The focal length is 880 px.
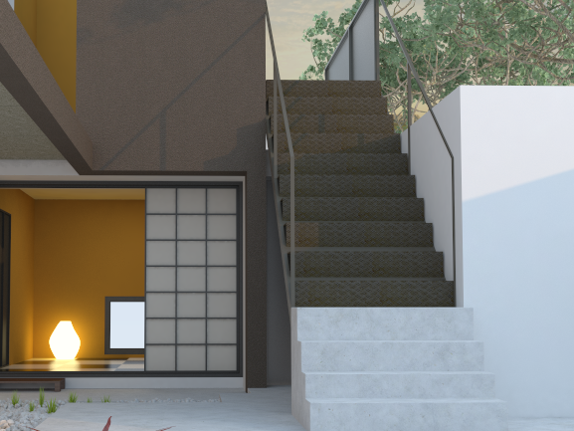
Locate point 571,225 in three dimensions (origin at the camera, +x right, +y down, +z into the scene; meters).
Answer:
(1.92, 0.07, 6.14)

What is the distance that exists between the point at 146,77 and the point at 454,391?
4.26m

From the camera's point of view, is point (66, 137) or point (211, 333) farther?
point (211, 333)

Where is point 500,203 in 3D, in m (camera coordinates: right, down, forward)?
(1.44, -0.08, 6.10)

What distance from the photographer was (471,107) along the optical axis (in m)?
6.15

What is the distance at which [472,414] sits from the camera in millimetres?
5166

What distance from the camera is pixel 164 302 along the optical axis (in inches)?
341

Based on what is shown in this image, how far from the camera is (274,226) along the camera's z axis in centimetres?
850

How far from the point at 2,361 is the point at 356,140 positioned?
4553mm

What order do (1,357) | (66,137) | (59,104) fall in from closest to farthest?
(59,104), (66,137), (1,357)

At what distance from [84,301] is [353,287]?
19.6 ft

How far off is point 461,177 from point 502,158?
31 centimetres

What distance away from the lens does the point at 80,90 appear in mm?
8002

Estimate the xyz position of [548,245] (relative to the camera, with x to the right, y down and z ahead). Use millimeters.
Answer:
(1764, 207, 6110)

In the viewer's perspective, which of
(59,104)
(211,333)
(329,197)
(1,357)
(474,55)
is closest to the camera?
(59,104)

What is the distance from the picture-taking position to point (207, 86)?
320 inches

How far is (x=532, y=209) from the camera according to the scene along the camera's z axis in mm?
6123

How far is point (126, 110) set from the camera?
8029 millimetres

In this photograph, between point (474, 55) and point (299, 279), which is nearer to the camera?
point (299, 279)

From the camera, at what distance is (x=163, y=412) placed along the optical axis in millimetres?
6013

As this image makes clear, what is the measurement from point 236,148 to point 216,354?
209 cm

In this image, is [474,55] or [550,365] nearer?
[550,365]

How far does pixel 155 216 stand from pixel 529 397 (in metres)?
4.20
